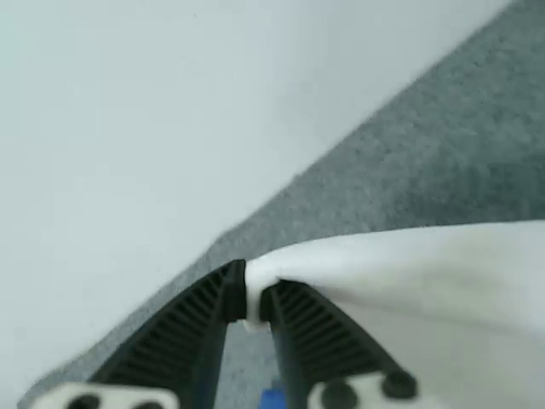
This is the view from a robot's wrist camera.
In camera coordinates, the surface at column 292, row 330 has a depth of 9.9 cm.
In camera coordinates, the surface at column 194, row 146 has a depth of 36.7 cm.
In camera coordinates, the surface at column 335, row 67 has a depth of 36.6 cm.
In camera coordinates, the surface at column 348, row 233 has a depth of 35.6 cm.
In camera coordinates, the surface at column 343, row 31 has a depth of 34.6 cm.
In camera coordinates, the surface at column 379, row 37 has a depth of 36.3 cm.
